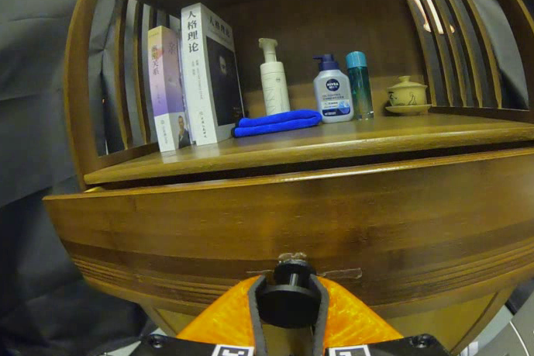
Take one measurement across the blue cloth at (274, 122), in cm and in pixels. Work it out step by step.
Physical size: about 12.9 cm
Edge pixels: (234, 129), (320, 116)
Size in the image = sqrt((320 - 234)^2 + (129 - 116)^2) = 87 px
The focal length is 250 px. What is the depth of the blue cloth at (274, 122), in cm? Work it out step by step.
Depth = focal length * physical size / size in the image = 250 * 12.9 / 87 = 37.1 cm
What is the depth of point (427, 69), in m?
0.431
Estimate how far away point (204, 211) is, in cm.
14.7
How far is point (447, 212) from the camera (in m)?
0.129
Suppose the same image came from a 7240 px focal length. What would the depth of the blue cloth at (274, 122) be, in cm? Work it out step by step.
Depth = focal length * physical size / size in the image = 7240 * 12.9 / 87 = 1073.5 cm
